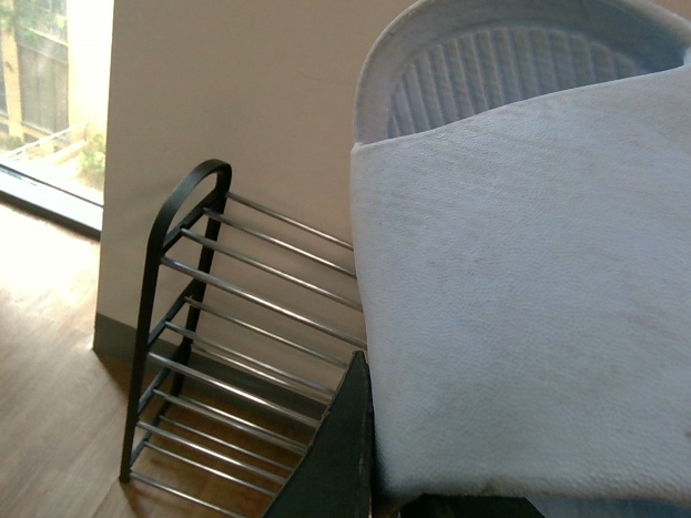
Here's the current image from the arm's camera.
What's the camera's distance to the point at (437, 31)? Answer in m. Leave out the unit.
0.110
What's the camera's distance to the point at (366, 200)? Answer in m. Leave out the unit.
0.087
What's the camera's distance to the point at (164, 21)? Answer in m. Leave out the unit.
0.431
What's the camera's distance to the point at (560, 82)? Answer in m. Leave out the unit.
0.110
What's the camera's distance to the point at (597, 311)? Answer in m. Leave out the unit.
0.064
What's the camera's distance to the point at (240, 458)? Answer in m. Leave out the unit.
0.737
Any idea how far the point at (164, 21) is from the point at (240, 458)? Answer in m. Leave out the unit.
0.646
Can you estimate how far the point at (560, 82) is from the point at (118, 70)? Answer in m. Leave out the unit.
0.484
